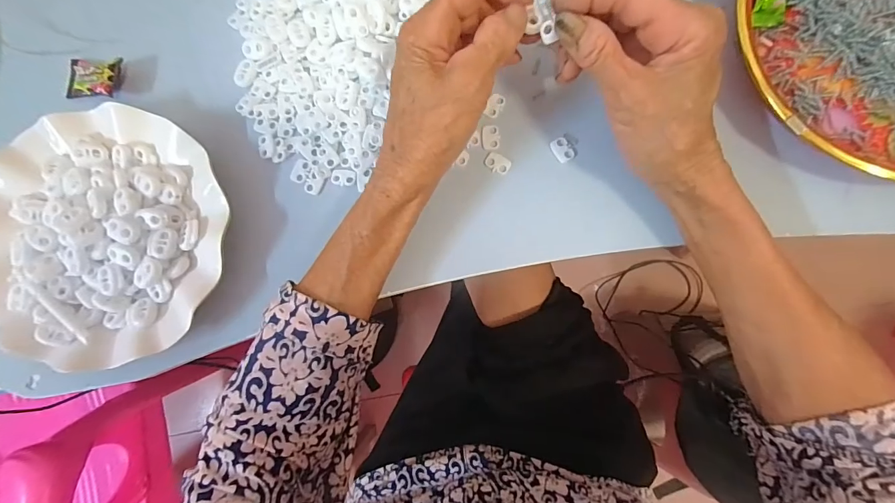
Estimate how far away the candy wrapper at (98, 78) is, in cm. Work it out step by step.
Edge pixels: (68, 78), (122, 78)
Physical size ≈ 4.1 cm
Size in the image = 122 − 68 = 54 px
Focal length ≈ 400 px
Distance from the camera = focal length × physical size / size in the image = 400 × 4.1 / 54 = 30.4 cm
